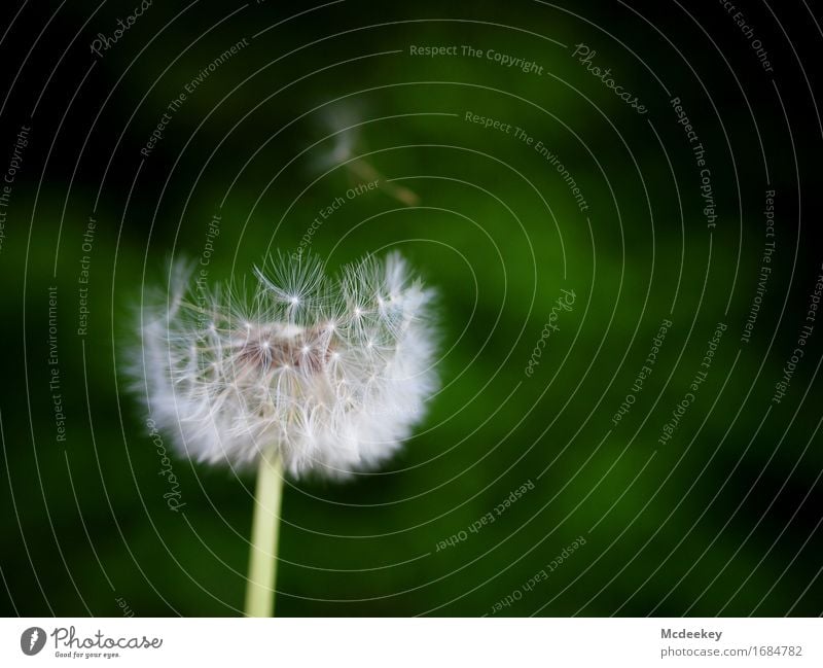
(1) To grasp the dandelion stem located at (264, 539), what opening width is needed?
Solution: Approximately 4 millimetres.
